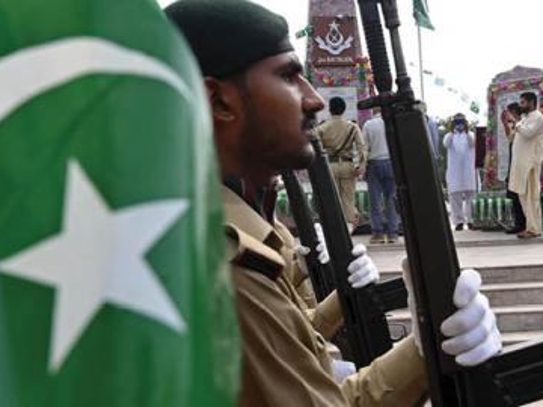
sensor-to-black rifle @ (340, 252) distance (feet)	15
